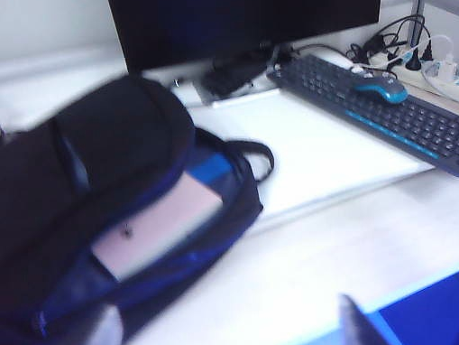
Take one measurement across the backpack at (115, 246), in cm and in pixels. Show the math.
True span ~ 29.0 cm
Edge pixels: (52, 117), (151, 317)
Span in the image = sqrt((151 - 52)**2 + (317 - 117)**2) = 223 px
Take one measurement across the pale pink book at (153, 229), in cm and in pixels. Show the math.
True span ~ 16.0 cm
Edge pixels: (105, 266), (208, 187)
Span in the image = sqrt((208 - 105)**2 + (266 - 187)**2) = 130 px
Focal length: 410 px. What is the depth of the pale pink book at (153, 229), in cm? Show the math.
Distance from the camera = focal length * true span / span in the image = 410 * 16.0 / 130 = 50.5 cm
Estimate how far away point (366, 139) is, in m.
0.71
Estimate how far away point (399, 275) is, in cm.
55.8
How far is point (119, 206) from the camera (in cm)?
39.8
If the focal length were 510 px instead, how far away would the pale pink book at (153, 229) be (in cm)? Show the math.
Distance from the camera = focal length * true span / span in the image = 510 * 16.0 / 130 = 62.8 cm
